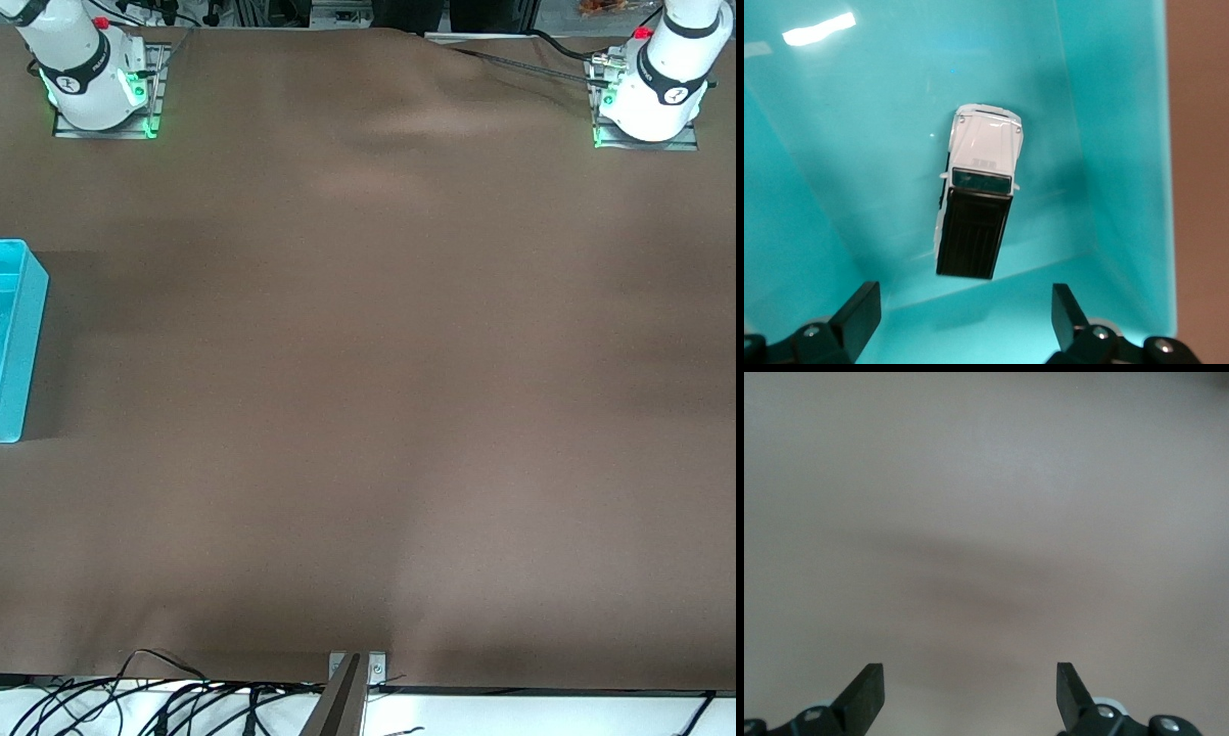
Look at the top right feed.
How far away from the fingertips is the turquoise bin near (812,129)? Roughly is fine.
16 centimeters in a straight line.
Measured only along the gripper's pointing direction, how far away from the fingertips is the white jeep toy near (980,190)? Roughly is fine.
Looks like 4 centimeters.
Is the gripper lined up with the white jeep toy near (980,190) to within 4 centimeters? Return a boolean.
false
